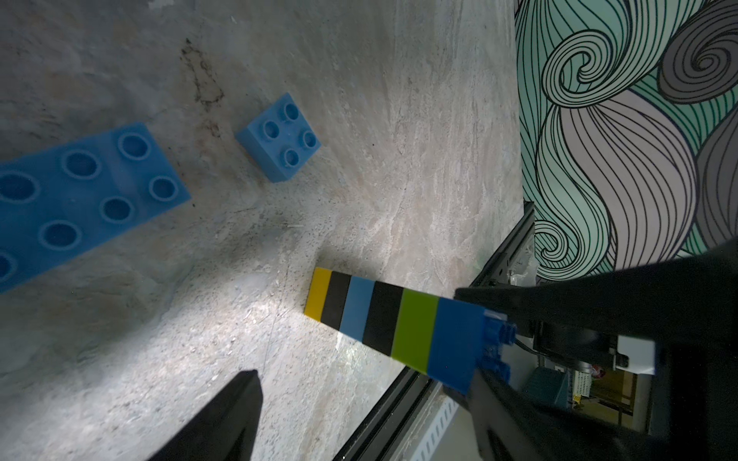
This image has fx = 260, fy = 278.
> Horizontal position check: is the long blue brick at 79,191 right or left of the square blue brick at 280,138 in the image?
left
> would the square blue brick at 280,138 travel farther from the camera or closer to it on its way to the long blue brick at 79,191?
closer
